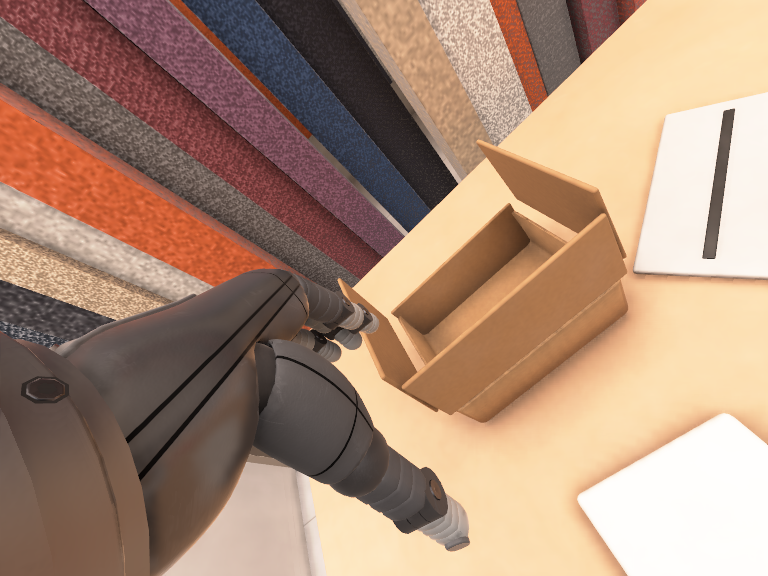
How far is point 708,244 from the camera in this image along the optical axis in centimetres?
27.7

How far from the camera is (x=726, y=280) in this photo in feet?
0.869

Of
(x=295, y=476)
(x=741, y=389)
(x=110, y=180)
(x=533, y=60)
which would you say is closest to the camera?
(x=741, y=389)

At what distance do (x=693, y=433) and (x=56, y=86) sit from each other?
0.755m

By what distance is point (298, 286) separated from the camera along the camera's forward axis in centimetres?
11.1

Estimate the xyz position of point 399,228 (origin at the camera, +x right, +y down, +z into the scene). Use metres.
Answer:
(0.090, -0.347, 1.892)

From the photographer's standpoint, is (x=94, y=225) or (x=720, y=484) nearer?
(x=720, y=484)

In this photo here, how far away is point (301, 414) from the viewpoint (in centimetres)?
7.2

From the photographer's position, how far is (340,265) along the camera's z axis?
732mm

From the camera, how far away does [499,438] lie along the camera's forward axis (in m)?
0.314

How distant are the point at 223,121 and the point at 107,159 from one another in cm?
16.6

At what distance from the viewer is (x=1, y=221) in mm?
451

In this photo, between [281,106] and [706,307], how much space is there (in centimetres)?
151.9

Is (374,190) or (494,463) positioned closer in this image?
(494,463)

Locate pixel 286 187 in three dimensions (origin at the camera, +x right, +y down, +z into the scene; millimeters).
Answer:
(-177, -183, 591)

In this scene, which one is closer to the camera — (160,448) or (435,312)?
(160,448)

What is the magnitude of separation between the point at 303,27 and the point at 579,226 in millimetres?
483

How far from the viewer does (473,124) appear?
561mm

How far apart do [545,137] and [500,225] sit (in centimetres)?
20.1

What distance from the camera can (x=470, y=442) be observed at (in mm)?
329

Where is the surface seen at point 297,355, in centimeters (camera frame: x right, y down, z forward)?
(-2.1, 1.6, 7.7)

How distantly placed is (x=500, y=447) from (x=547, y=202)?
0.751 ft

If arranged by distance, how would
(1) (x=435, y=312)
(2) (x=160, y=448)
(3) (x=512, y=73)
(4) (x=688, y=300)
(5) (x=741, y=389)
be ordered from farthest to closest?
(3) (x=512, y=73), (1) (x=435, y=312), (4) (x=688, y=300), (5) (x=741, y=389), (2) (x=160, y=448)
